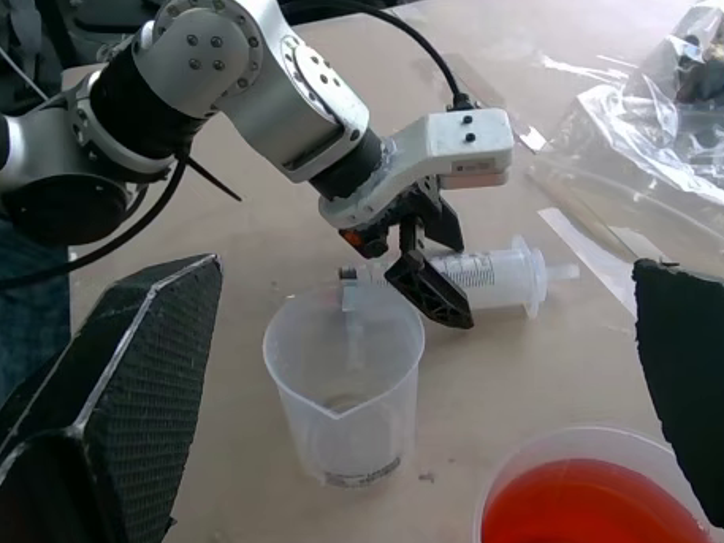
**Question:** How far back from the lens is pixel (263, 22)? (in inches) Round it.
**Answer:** Roughly 12 in

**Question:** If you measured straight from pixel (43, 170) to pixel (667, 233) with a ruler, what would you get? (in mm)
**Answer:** Roughly 382 mm

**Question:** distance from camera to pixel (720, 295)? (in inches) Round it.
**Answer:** Roughly 3 in

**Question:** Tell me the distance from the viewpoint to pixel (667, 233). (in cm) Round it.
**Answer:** Roughly 42 cm

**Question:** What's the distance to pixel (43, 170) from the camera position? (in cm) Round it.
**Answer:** Roughly 33 cm

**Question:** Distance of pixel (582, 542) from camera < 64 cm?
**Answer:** Yes

